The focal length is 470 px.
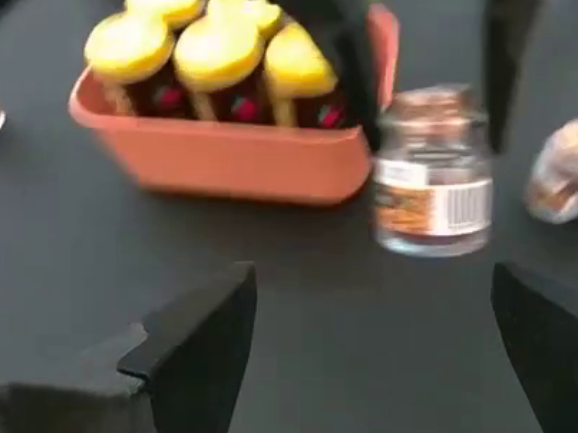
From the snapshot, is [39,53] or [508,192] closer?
[508,192]

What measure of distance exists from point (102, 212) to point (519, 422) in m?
0.302

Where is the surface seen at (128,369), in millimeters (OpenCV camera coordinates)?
(-21, 20, 62)

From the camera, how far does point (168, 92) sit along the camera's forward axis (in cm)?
29.9

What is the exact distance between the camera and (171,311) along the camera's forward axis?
0.264 ft

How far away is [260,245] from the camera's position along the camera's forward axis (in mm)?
319

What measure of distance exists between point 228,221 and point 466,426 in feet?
0.648

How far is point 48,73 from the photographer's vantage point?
461 millimetres

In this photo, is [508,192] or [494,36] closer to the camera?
[494,36]

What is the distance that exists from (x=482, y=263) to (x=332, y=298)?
101mm

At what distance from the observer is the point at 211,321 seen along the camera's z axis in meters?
0.082

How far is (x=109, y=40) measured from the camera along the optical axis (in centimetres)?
28.3

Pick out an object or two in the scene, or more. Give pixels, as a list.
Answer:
- small clear spice jar (433, 191)

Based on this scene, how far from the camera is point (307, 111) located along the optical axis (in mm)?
272

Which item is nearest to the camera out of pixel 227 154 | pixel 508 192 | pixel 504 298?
pixel 504 298

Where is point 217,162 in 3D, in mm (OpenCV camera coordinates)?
(-46, -35, 305)

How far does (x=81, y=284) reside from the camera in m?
0.315

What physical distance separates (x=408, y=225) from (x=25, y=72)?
17.64 inches
